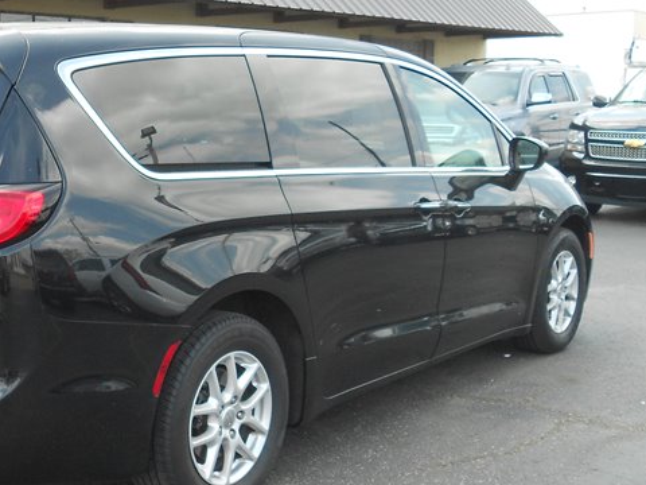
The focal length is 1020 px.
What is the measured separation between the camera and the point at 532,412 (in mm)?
5486

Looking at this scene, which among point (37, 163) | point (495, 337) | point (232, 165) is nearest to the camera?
point (37, 163)

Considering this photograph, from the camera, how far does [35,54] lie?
3395 mm

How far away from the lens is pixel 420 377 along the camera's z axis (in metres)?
6.04

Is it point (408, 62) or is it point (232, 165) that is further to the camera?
point (408, 62)

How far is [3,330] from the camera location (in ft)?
10.4

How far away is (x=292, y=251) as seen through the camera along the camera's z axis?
415 centimetres

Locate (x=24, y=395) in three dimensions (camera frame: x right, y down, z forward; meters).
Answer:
(-0.97, 0.50, 3.25)

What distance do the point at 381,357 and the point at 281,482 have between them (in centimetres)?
78

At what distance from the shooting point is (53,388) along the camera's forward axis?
10.9 feet

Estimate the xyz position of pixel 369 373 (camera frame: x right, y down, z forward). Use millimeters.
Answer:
(207, 601, 4782)

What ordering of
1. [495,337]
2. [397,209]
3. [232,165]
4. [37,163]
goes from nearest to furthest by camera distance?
[37,163], [232,165], [397,209], [495,337]

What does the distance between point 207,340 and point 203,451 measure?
461 millimetres

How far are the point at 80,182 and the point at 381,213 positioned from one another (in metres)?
1.72

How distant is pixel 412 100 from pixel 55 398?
261cm

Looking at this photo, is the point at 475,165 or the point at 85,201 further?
the point at 475,165

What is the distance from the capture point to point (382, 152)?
4.88 meters

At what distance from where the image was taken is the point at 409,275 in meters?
4.93

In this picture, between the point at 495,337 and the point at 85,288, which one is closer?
the point at 85,288

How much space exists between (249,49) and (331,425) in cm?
195

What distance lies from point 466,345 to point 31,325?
9.58 ft

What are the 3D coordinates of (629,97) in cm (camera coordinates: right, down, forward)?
(388, -186, 1367)

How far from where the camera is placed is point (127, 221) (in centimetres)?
346
